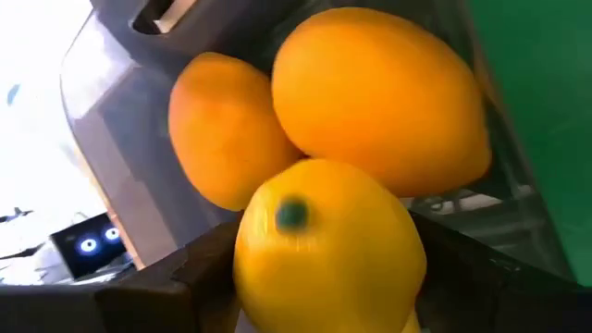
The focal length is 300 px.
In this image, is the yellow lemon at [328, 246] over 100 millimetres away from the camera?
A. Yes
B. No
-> B
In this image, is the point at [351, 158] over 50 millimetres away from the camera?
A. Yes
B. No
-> A
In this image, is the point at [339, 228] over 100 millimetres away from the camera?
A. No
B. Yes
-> A
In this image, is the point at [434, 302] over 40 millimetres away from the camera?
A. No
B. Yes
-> B
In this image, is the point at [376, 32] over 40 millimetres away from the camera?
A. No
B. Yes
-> B
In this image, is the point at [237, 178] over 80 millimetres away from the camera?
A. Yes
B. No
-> A
